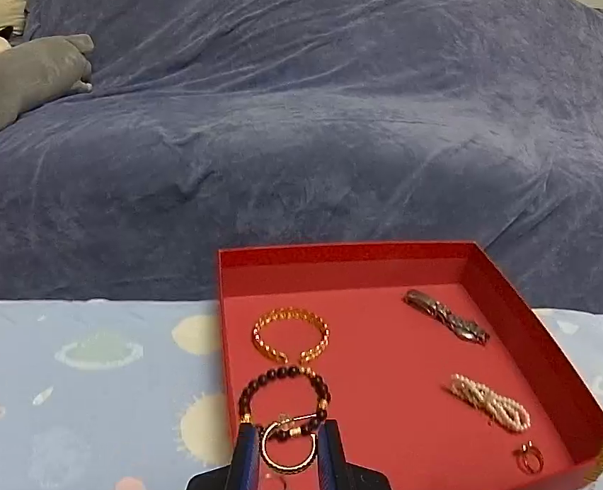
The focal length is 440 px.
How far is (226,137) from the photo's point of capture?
2.598 feet

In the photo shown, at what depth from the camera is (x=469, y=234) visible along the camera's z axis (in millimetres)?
816

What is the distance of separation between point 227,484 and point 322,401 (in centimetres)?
20.7

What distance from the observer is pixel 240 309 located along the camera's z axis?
365 mm

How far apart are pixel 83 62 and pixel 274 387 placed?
3.738 ft

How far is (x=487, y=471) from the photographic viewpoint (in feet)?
0.795

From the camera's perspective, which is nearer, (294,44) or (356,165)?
(356,165)

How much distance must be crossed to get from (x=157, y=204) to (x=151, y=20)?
733 mm

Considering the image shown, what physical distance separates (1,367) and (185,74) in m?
0.964

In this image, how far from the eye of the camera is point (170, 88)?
3.388 feet

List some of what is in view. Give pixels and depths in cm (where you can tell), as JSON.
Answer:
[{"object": "red box", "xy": [535, 354], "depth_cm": 30.5}, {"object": "gold hoop earring", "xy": [288, 457]}, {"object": "blue cover", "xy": [325, 102], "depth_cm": 93.7}]

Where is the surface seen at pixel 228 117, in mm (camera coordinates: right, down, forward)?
(-144, -261, 857)

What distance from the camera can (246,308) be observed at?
36.7cm

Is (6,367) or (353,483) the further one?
(6,367)

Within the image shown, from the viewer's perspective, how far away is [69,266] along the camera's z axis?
81.8 centimetres

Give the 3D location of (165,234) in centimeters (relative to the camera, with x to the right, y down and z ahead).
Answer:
(-25.7, -2.6, 81.3)

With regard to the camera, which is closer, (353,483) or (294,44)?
(353,483)

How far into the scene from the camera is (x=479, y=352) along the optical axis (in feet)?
1.113
